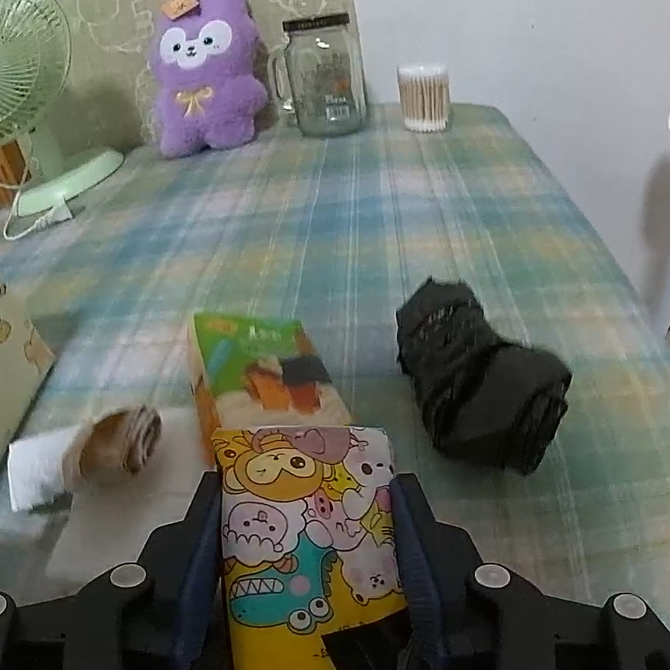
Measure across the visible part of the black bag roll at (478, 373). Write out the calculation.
Real span ≈ 4.7 cm
Endpoints: (429, 436), (505, 340)
Span in pixels = √((505 - 429)² + (436 - 340)²) = 122 px
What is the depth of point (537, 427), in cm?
14.6
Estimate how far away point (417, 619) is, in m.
0.083
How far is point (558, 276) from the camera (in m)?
0.251
